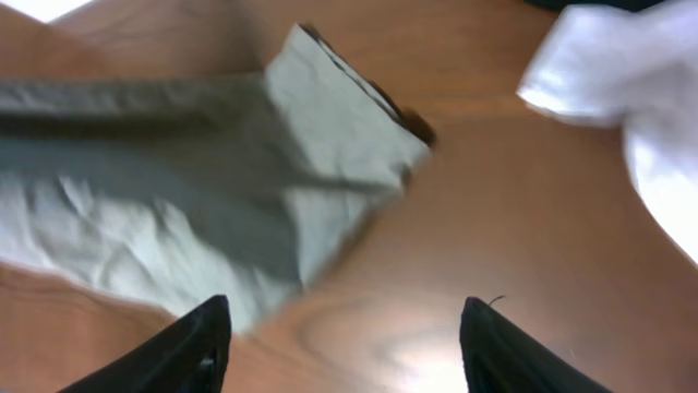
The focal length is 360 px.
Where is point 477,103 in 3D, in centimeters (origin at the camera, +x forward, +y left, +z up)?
(33.0, -12.3, 8.6)

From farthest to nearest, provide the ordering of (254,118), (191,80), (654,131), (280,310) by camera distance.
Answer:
1. (191,80)
2. (254,118)
3. (280,310)
4. (654,131)

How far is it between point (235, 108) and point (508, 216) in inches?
13.81

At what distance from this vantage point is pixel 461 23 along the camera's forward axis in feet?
1.140

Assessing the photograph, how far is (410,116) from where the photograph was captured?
0.360m

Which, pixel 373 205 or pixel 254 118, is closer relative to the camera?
pixel 373 205

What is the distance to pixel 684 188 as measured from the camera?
24.8 centimetres

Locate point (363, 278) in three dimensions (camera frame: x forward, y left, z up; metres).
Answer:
(0.360, -0.018, -0.085)

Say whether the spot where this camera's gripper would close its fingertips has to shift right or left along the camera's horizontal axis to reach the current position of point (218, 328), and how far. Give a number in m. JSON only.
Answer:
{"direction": "left", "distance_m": 0.032}

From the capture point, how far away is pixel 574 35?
0.292 m

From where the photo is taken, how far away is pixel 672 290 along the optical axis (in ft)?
0.811

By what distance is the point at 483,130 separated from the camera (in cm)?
32.3

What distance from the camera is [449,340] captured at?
314mm

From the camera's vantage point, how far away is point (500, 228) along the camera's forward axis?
30.6 cm

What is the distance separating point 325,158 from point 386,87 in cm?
10.2

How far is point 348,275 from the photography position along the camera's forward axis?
14.53 inches

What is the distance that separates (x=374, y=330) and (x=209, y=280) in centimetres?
17.8

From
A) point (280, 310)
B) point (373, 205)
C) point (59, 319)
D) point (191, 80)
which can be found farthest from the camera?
point (59, 319)

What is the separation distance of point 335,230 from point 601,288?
239 millimetres

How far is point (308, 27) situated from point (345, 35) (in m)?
0.059

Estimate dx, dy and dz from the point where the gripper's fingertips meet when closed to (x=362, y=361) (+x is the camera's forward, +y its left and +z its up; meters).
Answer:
(0.255, -0.017, -0.130)

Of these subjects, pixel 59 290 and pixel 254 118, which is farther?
pixel 59 290

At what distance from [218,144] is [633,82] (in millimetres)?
414

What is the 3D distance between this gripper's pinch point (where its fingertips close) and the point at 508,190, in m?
0.258

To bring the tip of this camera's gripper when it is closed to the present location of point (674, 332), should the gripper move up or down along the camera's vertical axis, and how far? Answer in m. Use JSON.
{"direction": "down", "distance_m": 0.061}

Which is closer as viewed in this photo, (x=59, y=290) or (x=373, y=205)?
(x=373, y=205)

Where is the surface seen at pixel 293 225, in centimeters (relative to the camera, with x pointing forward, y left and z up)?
(39.6, 5.8, -3.4)
